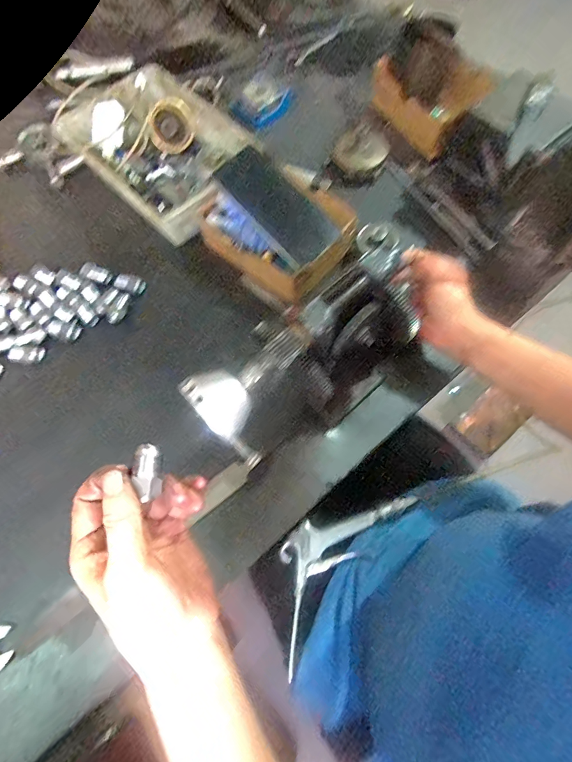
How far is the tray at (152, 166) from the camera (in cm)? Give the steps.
Edges: (63, 109), (198, 231)
True size ~ 24.6 cm
Size in pixels = sqrt((198 - 63)**2 + (231 - 109)**2) = 182 px
Focal length ~ 400 px
Depth = focal length * true size / size in pixels = 400 * 24.6 / 182 = 54.1 cm
